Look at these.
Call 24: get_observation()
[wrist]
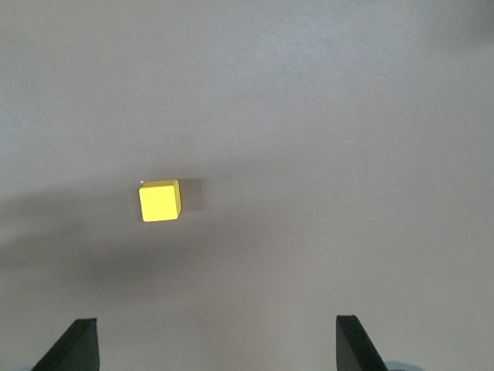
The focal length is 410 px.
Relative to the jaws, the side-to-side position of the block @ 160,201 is 10 cm left.
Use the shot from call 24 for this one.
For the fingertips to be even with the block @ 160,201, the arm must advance 40 cm.
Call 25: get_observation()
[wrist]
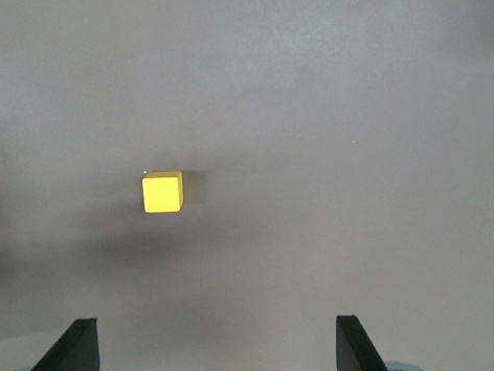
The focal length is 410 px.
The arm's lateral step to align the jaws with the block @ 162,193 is 10 cm left.
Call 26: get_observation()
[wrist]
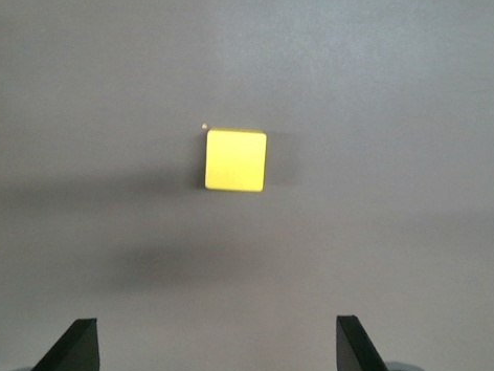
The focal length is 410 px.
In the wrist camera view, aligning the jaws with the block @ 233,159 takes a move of 0 cm right and 5 cm up.
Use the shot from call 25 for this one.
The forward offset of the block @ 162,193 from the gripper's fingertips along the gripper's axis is 39 cm.
